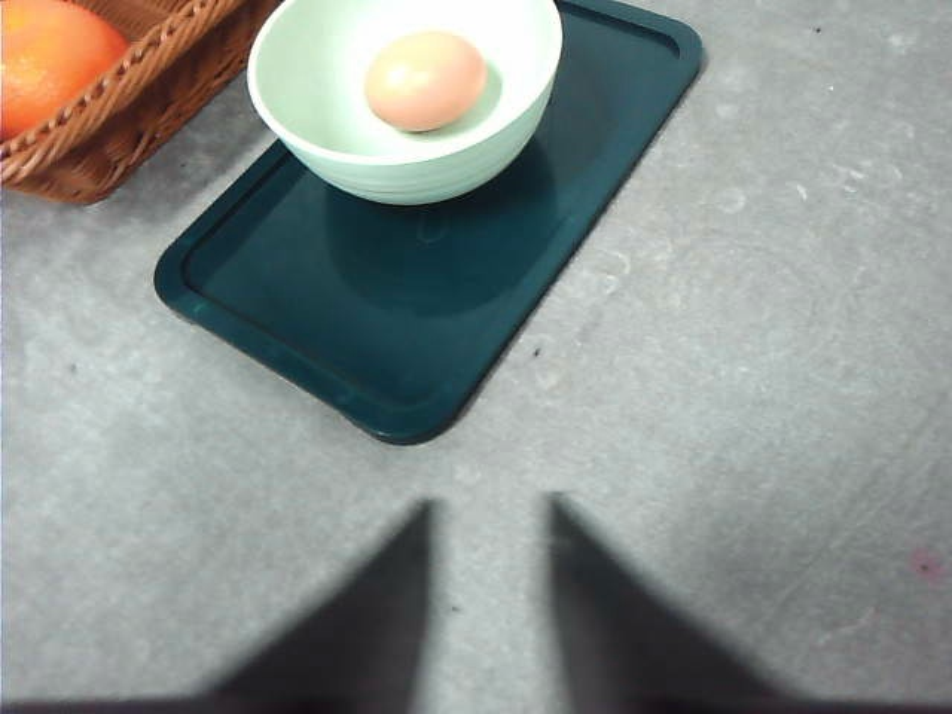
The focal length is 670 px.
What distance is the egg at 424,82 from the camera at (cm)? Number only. 30.0
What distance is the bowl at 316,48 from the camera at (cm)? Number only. 31.5
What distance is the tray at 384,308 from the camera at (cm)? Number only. 29.6
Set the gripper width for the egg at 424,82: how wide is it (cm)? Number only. 5.2
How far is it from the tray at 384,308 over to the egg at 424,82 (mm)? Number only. 102
